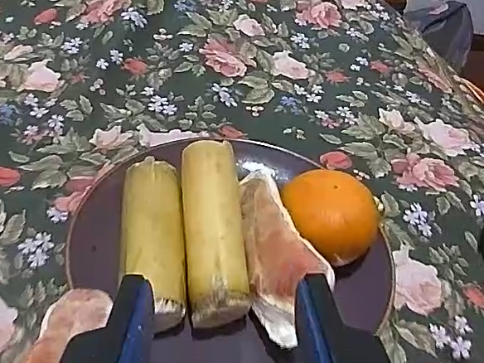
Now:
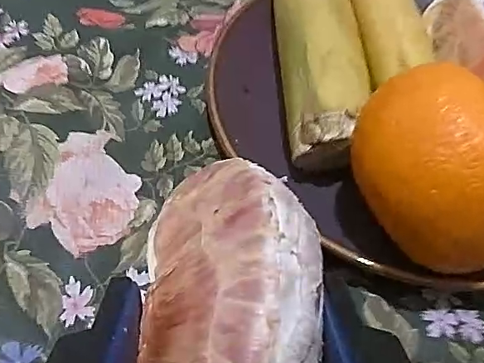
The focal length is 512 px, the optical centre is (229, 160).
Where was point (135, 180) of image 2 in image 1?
[13, 312]
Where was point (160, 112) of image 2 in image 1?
[33, 263]
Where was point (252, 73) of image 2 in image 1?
[101, 235]
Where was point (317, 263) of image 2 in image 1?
out of view
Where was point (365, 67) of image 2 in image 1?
[173, 239]
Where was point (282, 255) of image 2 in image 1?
out of view
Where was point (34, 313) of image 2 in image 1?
out of view
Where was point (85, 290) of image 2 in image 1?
out of view
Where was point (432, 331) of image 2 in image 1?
out of view
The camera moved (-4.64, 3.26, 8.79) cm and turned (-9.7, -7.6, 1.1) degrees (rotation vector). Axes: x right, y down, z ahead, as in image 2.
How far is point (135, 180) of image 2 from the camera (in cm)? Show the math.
In image 1: (13, 312)
Lens distortion: too large to triangulate
Depth: about 18.7 cm
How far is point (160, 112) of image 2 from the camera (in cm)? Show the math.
In image 1: (33, 263)
Lens distortion: too large to triangulate
Depth: about 20.7 cm
